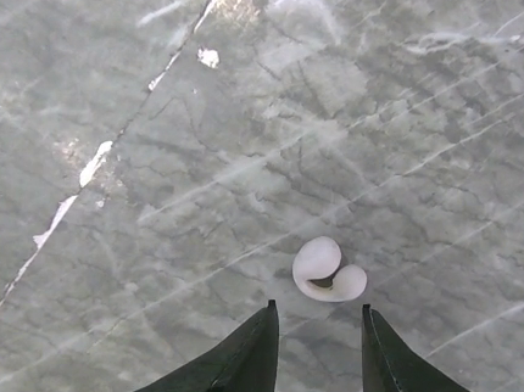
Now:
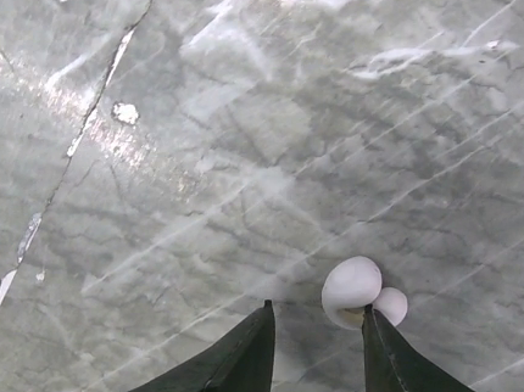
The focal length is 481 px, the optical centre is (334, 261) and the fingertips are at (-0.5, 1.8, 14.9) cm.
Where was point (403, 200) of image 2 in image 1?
[434, 159]
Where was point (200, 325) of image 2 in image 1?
[245, 261]
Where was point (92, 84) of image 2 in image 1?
[181, 28]
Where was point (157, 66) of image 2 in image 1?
[243, 19]
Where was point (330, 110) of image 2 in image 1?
[384, 75]
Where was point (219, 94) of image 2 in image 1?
[294, 51]
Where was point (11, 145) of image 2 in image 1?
[95, 74]
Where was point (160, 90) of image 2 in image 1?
[242, 41]
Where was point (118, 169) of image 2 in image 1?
[193, 108]
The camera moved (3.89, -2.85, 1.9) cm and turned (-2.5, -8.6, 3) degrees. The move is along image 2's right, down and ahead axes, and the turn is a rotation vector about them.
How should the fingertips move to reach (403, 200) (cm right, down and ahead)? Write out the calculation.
Match in image 1: (434, 159)
Lens distortion: small
Without the rotation = (434, 159) rotated by (2.5, 8.6, -3) degrees = (507, 124)
Parallax in x = 507 - 403 = 104 px
Pixels from centre = 507 - 334 = 173 px
Depth = (focal length × move right - pixels from centre × move ahead) / parallax = (481 × 3.89 - 173 × 1.9) / 104 = (1871.09 - 328.7) / 104 = 1542.39 / 104 = 14.8 cm
Right of the camera = (x - centre x) × depth / focal length = (403 - 334) × 14.8 / 481 = 2.1 cm
Down from the camera = (y - centre y) × depth / focal length = (200 - 261) × 14.8 / 481 = -1.9 cm
From the fingertips = (right, down, depth) - fingertips = (2.1, -1.9, 14.8) - (-0.5, 1.8, 14.9) = (2.6, -3.7, -0.1) cm
Between the fingers? no
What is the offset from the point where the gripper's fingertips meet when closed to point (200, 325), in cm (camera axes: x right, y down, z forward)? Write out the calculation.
Match in image 1: (245, 261)
Lens distortion: small
Without the rotation = (245, 261) rotated by (2.5, 8.6, -3) degrees = (318, 243)
Parallax in x = 318 - 200 = 118 px
Pixels from centre = 318 - 334 = -16 px
Depth = (focal length × move right - pixels from centre × move ahead) / parallax = (481 × 3.89 - (-16) × 1.9) / 118 = (1871.09 - (-30.4)) / 118 = 1901.49 / 118 = 16.1 cm
Right of the camera = (x - centre x) × depth / focal length = (200 - 334) × 16.1 / 481 = -4.5 cm
Down from the camera = (y - centre y) × depth / focal length = (325 - 261) × 16.1 / 481 = 2.1 cm
From the fingertips = (right, down, depth) - fingertips = (-4.5, 2.1, 16.1) - (-0.5, 1.8, 14.9) = (-4.0, 0.3, 1.2) cm
Between the fingers? maybe
